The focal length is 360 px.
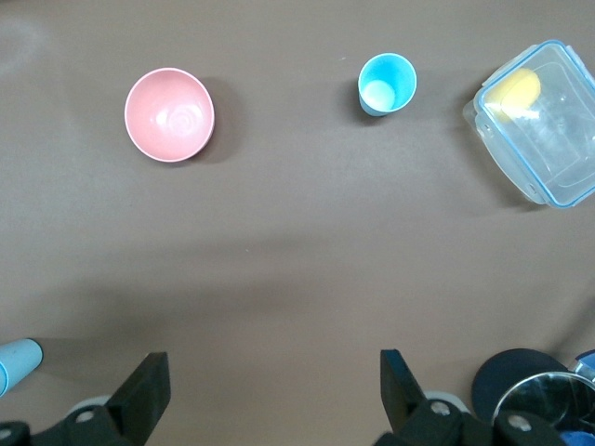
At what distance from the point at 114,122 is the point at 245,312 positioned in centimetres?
38.1

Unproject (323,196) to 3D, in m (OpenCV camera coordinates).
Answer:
(0.037, -0.045, 0.575)

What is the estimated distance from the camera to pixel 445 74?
54.4cm

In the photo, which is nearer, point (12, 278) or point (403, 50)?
point (403, 50)

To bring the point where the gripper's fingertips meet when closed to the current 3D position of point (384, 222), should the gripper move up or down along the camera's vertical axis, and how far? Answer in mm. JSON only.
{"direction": "up", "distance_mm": 63}

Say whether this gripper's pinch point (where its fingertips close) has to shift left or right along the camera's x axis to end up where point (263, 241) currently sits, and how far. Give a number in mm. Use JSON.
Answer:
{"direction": "left", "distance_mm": 48}

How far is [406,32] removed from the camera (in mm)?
541

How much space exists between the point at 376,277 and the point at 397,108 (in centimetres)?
26.2

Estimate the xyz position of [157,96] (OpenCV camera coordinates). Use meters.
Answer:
(-0.219, -0.197, 0.550)

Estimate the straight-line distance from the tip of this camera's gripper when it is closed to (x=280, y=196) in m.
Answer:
0.429

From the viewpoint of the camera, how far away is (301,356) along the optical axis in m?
0.605

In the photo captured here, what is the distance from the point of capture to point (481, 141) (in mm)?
550

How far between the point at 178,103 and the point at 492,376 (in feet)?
2.123

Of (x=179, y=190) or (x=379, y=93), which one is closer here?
(x=379, y=93)

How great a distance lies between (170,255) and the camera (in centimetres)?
60.1

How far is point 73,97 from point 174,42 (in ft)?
0.626

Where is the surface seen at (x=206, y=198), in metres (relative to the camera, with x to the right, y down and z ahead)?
(-0.152, -0.043, 0.588)

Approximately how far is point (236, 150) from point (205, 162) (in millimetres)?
54

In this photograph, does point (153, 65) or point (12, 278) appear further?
point (12, 278)

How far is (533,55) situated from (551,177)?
0.539 ft

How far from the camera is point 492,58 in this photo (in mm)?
537

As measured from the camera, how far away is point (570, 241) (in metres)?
0.556

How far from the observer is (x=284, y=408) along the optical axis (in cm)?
61.6

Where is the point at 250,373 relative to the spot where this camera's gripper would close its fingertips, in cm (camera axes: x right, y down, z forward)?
(-7.3, 19.5, 45.0)

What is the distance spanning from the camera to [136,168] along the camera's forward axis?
59.1cm
